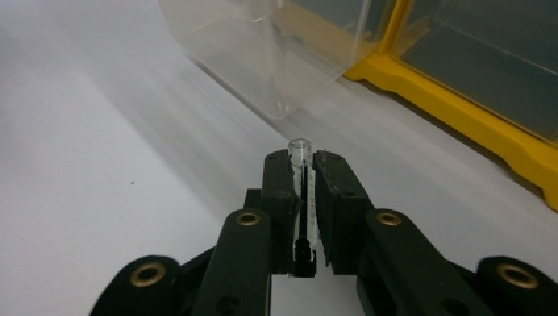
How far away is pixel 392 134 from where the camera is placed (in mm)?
190

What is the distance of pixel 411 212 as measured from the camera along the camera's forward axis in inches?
6.25

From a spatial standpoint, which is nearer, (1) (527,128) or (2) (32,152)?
(1) (527,128)

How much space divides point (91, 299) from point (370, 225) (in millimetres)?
136

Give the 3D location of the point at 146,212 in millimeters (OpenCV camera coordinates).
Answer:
(-73, 30, 157)

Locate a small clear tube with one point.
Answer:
[300, 146]

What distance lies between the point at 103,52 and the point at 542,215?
327mm

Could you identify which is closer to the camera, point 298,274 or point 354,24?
point 298,274

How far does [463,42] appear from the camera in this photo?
0.518 feet

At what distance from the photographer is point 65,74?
221 mm

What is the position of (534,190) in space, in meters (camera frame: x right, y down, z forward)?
(0.150, 0.019, 0.167)

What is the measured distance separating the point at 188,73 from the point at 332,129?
0.395ft

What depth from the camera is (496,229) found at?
15.4 cm

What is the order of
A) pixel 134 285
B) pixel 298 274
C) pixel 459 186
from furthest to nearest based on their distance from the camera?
pixel 459 186 > pixel 298 274 > pixel 134 285

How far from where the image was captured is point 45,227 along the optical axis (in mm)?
151

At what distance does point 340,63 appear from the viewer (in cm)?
17.4

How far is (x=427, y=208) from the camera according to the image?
0.160 metres

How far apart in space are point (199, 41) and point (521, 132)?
0.195m
